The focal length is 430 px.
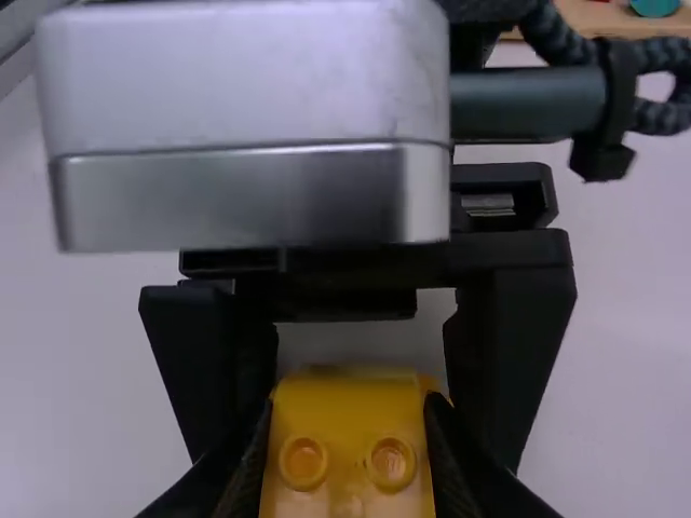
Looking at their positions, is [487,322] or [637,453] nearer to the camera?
[487,322]

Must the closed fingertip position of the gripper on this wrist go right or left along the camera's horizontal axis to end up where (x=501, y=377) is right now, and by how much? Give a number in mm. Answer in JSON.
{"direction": "right", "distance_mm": 36}

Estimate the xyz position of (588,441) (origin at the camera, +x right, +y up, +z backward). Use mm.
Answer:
(84, -62, -146)

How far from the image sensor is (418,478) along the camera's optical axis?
3.25 inches

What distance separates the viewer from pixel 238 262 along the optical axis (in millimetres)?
107

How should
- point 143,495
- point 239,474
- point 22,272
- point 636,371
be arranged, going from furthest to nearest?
point 22,272, point 636,371, point 143,495, point 239,474

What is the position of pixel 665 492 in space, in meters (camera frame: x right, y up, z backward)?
(0.103, -0.074, -0.136)

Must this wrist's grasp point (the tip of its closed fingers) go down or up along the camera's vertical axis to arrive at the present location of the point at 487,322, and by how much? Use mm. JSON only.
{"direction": "up", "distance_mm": 21}

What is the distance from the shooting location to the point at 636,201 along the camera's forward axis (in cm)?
22.5

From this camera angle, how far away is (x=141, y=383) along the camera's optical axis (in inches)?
6.31

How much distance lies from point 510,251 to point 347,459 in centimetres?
5.8

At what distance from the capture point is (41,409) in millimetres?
154

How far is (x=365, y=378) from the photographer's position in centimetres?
10.2

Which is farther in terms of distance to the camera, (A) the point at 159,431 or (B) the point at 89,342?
(B) the point at 89,342

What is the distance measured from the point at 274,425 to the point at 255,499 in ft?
0.047

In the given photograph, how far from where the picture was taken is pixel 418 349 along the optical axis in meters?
0.169

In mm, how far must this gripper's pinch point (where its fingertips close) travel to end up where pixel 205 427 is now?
41

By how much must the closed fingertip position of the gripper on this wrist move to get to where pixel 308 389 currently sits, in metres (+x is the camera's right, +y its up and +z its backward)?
(-0.009, 0.006, -0.001)

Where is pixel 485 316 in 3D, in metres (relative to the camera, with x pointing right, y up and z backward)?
(0.033, -0.013, -0.102)

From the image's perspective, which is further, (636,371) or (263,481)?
(636,371)

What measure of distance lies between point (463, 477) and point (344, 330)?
0.112m

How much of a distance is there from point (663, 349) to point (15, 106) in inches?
15.83

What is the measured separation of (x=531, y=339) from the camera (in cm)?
9.8

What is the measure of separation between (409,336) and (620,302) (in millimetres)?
95

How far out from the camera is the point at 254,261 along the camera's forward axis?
0.349 ft

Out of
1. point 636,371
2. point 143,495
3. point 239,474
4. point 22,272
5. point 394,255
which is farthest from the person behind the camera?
point 22,272

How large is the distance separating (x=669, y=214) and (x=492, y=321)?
18.4 centimetres
